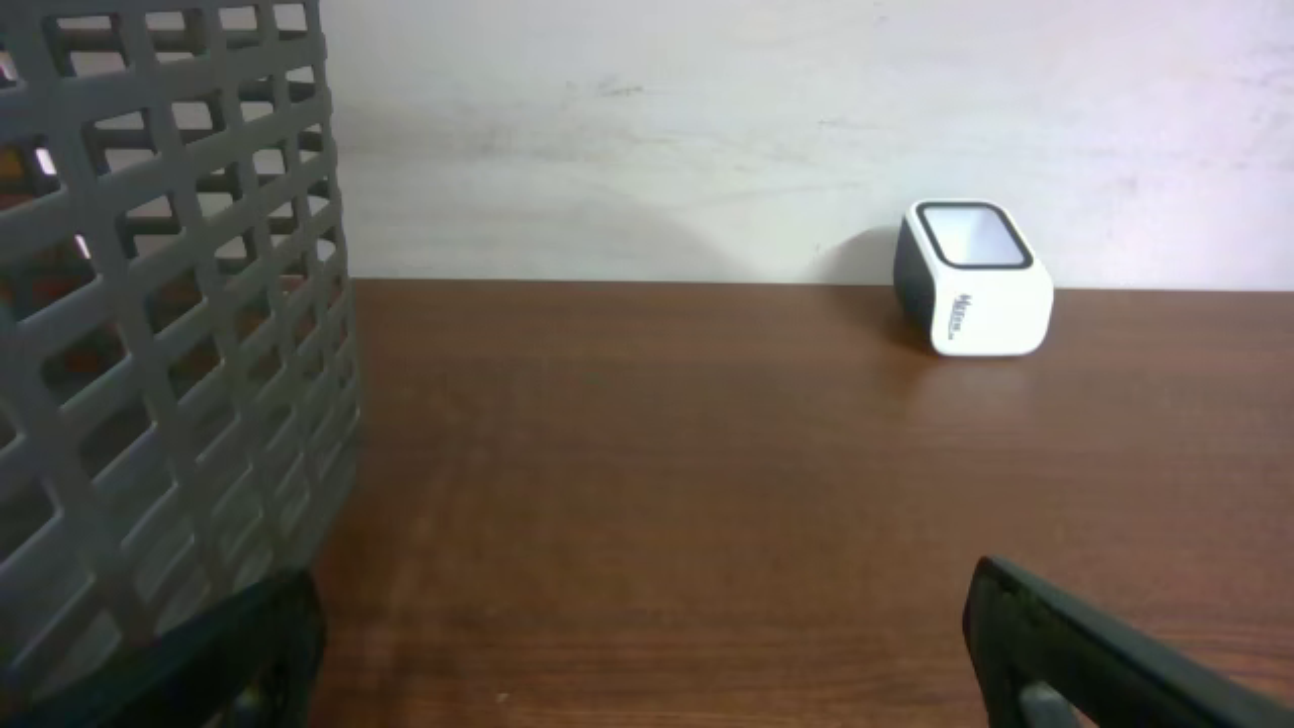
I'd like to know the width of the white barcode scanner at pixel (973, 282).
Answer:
A gripper closing on the white barcode scanner at pixel (973, 282) needs an opening of about 11.5 cm.
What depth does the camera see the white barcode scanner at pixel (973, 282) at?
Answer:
The picture puts the white barcode scanner at pixel (973, 282) at a depth of 47.5 cm.
